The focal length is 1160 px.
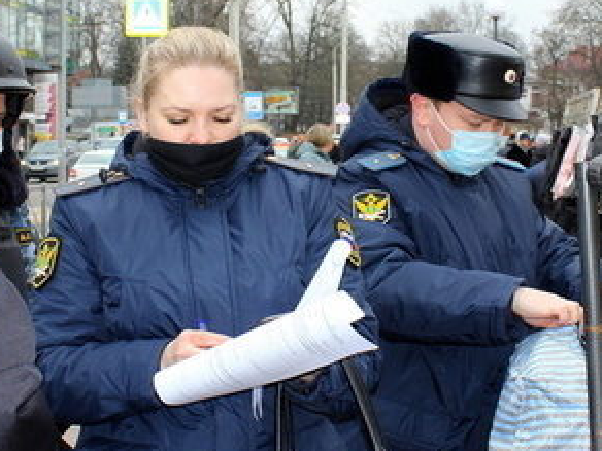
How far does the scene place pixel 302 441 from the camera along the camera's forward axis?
7.92ft

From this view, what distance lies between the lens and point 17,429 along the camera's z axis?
1429mm

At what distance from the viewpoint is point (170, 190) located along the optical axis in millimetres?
2504

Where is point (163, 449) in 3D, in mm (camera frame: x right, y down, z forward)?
(-279, 458, 2355)

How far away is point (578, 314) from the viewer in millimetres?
2622

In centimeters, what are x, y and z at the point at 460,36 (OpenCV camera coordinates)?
(44, -53, 330)

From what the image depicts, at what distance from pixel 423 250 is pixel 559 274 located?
47 cm

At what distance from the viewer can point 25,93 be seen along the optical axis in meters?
4.04

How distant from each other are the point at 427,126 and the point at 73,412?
1.42 m

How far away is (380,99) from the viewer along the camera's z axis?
3.42 meters

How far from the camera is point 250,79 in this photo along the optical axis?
48.3m

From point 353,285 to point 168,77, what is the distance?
62 centimetres

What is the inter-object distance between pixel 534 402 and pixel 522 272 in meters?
0.77

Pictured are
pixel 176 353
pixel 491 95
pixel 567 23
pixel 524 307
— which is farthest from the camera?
pixel 567 23

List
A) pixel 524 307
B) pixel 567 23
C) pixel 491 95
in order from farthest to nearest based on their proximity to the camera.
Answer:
pixel 567 23
pixel 491 95
pixel 524 307

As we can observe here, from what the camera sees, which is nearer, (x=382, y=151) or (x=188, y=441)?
(x=188, y=441)

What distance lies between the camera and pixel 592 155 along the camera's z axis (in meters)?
2.09

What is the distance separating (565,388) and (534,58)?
66444 millimetres

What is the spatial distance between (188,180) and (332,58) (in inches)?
2565

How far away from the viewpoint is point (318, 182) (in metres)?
2.62

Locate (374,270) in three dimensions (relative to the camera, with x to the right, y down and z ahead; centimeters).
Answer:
(18, 11, 295)

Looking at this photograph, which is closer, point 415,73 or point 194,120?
point 194,120
